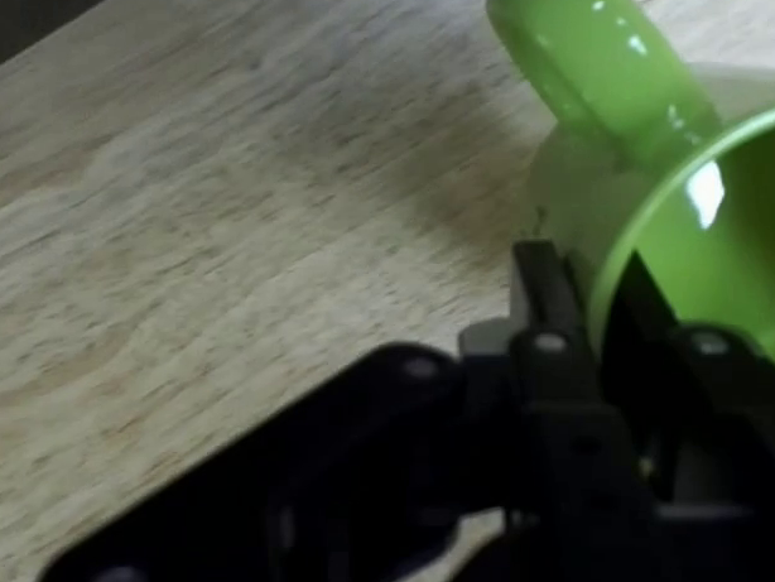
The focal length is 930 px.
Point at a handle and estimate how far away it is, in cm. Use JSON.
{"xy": [607, 75], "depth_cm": 17.1}
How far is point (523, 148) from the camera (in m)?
0.292
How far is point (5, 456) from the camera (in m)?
0.299
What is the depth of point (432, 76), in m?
0.289
